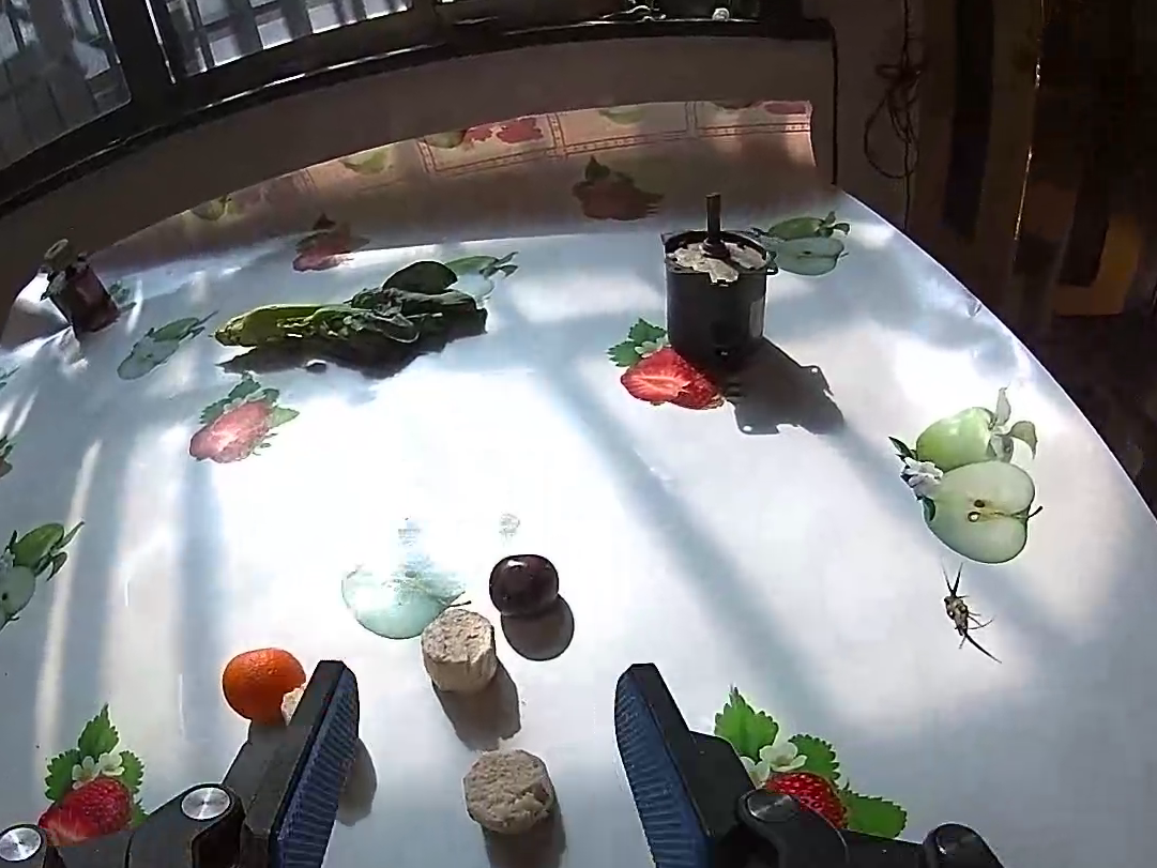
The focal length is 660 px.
1. From this photo, how wide is the pale round chunk located at (459, 653)?
A. 11.1 cm B. 5.3 cm C. 2.6 cm D. 22.9 cm
C
2. Estimate the camera's range to the dark cup located at (715, 324).
A. 22.0 cm B. 48.8 cm C. 32.8 cm D. 14.8 cm
C
3. What is the distance between the camera and the pale round chunk located at (459, 653)?
A. 22.5 cm B. 14.5 cm
A
4. How far does the rough beige chunk located at (506, 788) lie from the point of view of this shot?
A. 9.1 cm B. 19.1 cm
B
